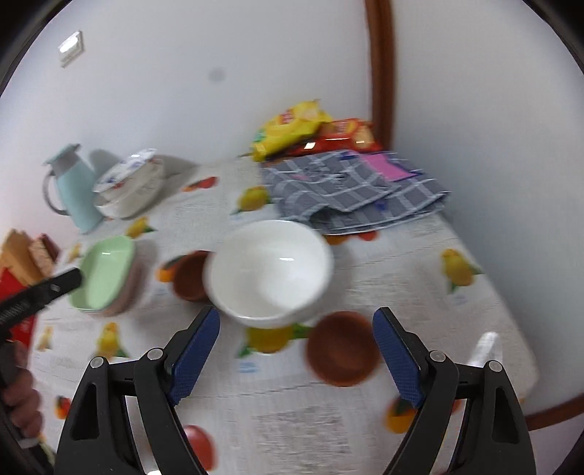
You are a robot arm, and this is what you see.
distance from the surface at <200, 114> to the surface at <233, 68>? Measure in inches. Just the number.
5.6
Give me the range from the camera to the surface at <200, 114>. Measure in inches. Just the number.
17.9
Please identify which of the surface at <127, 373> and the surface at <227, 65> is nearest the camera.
surface at <127, 373>
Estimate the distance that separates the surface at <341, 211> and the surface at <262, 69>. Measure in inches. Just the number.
16.8
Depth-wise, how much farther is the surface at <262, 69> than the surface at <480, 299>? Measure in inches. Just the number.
8.2
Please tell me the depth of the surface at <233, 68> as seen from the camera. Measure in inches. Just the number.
15.6
